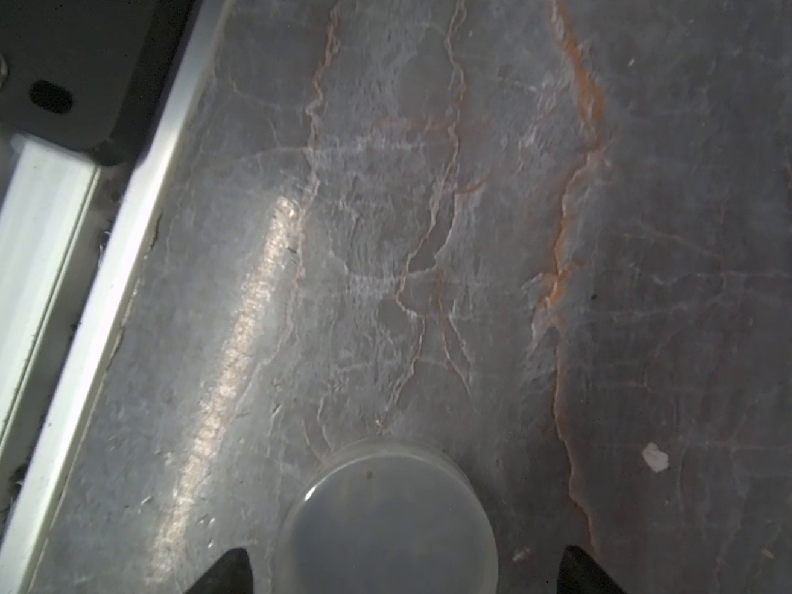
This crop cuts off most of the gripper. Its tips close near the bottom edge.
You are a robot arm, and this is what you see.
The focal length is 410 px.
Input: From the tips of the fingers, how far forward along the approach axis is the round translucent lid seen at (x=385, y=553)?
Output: 14 mm in the pointing direction.
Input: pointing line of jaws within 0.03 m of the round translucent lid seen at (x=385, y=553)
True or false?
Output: True.
